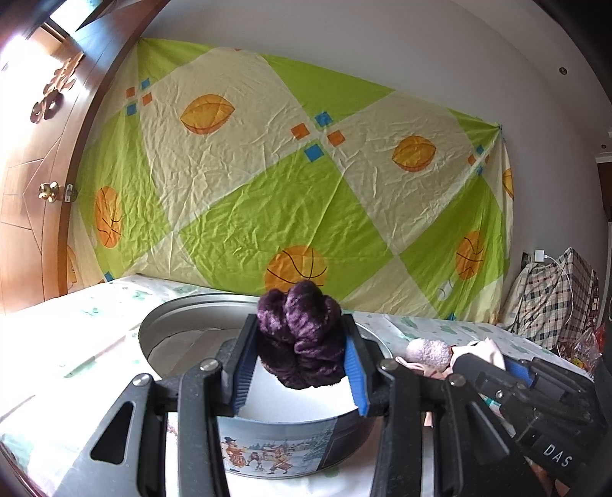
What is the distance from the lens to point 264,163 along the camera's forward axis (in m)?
0.508

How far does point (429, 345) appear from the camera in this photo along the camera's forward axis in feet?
0.843

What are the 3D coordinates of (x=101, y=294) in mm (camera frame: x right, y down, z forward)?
(-401, 66, 347)

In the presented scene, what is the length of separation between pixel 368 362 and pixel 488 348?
0.090 metres

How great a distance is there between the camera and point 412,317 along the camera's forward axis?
1.934 ft

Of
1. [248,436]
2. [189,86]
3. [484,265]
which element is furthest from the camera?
[484,265]

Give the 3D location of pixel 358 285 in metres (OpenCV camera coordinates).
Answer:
(0.152, 0.060, 0.589)

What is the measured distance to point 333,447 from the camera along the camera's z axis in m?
0.124

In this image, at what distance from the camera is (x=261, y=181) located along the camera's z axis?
51.4 centimetres

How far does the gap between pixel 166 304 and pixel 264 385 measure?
0.146 metres

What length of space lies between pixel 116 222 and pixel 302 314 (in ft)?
2.134

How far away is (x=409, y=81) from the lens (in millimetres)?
517

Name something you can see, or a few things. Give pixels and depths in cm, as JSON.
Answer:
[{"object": "green patterned sheet", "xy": [287, 183], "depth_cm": 51.9}, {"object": "open round tin", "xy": [275, 447], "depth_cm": 10.8}, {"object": "sock ball", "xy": [427, 354], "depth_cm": 25.1}]

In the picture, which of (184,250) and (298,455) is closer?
(298,455)

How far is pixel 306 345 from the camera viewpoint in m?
0.098

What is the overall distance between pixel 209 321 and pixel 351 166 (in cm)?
46.1

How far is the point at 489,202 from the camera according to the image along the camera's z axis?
1.905 feet

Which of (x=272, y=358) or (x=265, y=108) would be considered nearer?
(x=272, y=358)
